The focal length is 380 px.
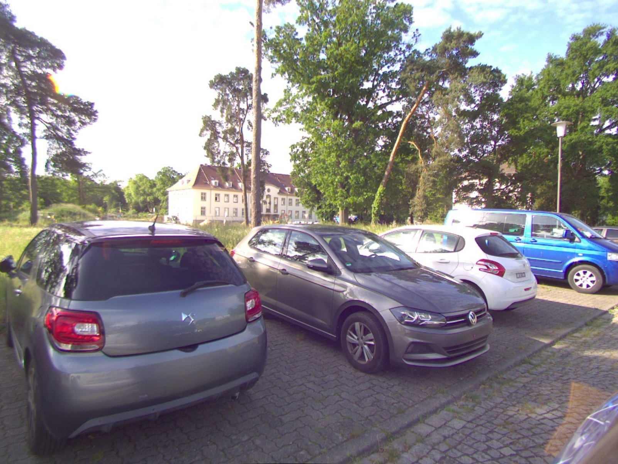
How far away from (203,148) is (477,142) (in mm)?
36436

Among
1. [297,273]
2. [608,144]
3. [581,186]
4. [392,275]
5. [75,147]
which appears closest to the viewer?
[392,275]

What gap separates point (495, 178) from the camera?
5026cm

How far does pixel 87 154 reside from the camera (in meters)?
41.0

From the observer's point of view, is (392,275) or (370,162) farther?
(370,162)

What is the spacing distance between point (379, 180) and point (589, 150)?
26.3 meters

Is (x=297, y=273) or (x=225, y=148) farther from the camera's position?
(x=225, y=148)

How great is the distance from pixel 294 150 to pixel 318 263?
6961 centimetres

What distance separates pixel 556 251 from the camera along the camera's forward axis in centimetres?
999

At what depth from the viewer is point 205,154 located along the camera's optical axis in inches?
2019

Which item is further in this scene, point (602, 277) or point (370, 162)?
point (370, 162)

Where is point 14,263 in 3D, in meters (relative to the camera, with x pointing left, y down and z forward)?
(2.85, 0.30, 3.59)

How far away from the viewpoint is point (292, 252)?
17.3 ft

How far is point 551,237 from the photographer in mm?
10092

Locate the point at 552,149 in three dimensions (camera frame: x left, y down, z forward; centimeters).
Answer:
(-3296, -1086, 5360)

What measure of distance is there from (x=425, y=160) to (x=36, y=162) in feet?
129

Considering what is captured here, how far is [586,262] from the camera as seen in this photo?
386 inches

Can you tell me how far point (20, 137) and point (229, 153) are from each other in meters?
24.7

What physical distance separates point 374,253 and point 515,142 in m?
48.0

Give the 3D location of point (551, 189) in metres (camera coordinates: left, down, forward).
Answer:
(-26.97, -4.57, 44.04)

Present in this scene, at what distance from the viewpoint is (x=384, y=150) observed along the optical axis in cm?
4732

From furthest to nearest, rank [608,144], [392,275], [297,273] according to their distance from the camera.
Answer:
[608,144], [297,273], [392,275]

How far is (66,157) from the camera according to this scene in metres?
38.7
